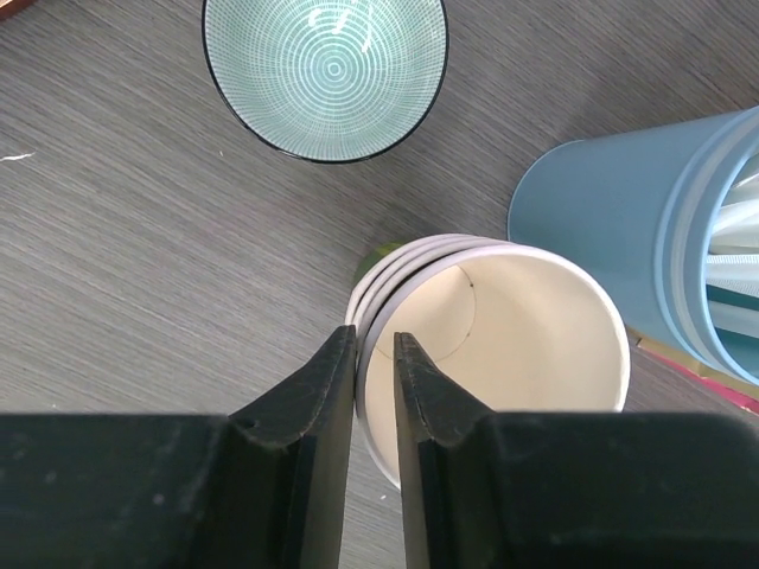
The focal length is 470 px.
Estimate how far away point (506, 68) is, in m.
0.28
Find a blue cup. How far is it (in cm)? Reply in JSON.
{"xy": [623, 204], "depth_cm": 19.3}
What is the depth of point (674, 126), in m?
0.20
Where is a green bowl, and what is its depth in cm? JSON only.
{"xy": [330, 80], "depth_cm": 25.5}
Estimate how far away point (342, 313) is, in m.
0.30
